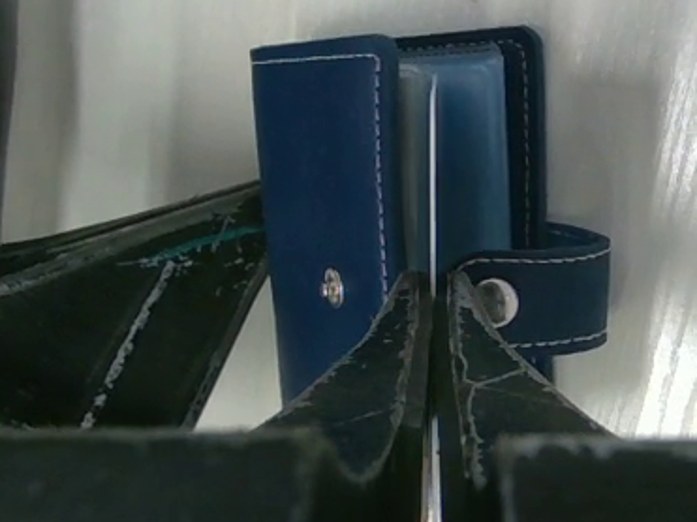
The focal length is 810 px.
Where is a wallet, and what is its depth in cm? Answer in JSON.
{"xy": [397, 117], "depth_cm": 15.6}
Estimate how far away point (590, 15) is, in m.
0.165
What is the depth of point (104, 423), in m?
0.195
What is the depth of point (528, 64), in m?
0.173
